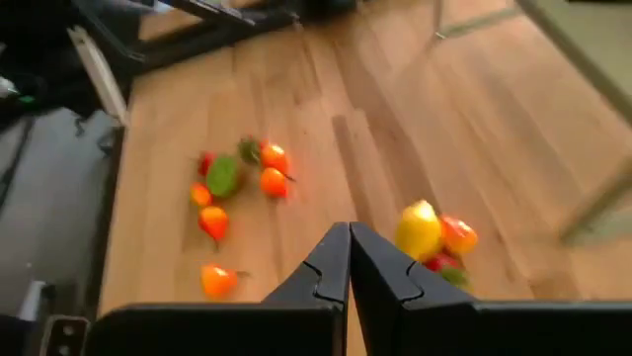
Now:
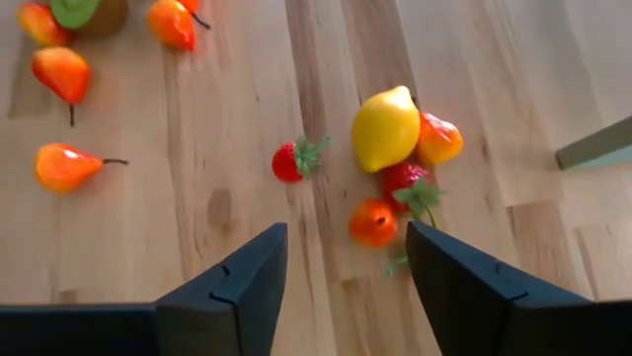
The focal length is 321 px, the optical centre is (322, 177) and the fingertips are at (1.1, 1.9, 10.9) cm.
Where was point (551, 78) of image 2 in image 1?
[541, 179]
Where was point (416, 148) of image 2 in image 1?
[443, 243]
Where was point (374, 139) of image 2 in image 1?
[409, 240]
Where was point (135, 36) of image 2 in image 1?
[250, 191]
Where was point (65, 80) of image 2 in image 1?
[215, 226]
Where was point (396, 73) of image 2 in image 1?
[419, 191]
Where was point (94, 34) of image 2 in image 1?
[228, 195]
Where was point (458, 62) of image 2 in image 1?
[465, 177]
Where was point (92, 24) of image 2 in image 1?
[228, 190]
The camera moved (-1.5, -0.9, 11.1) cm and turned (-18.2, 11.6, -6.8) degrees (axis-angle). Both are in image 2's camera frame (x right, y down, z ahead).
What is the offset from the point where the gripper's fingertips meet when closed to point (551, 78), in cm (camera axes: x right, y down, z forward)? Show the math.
In image 1: (541, 179)
Lens distortion: small
Corrected for the turn = (541, 179) rotated by (18.2, -11.6, 6.8) degrees = (466, 100)
Shift in x = 466 - 551 = -85 px
Pixels from centre = 466 - 322 = 144 px
Depth = (focal length * move right - pixels from centre * move ahead) / shift = (321 * (-1.5) - 144 * 11.1) / (-85) = (-481.5 - 1598.4) / (-85) = -2079.9 / (-85) = 24.5 cm
Right of the camera ~ 17.8 cm
Down from the camera ~ -7.7 cm
From the fingertips = (right, down, depth) - fingertips = (17.8, -7.7, 24.5) - (1.1, 1.9, 10.9) = (16.7, -9.6, 13.6) cm
Is that point where the fingertips would close? no
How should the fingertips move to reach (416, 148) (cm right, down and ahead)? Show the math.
In image 1: (443, 243)
Lens distortion: small
Corrected for the turn = (443, 243) rotated by (18.2, -11.6, 6.8) degrees = (369, 148)
Shift in x = 369 - 416 = -47 px
Pixels from centre = 369 - 322 = 47 px
Depth = (focal length * move right - pixels from centre * move ahead) / shift = (321 * (-1.5) - 47 * 11.1) / (-47) = (-481.5 - 521.7) / (-47) = -1003.2 / (-47) = 21.3 cm
Right of the camera = (x - centre x) * depth / focal length = (416 - 322) * 21.3 / 321 = 6.2 cm
Down from the camera = (y - centre y) * depth / focal length = (148 - 177) * 21.3 / 321 = -1.9 cm
From the fingertips = (right, down, depth) - fingertips = (6.2, -1.9, 21.3) - (1.1, 1.9, 10.9) = (5.1, -3.8, 10.4) cm
Is that point where the fingertips would close? no
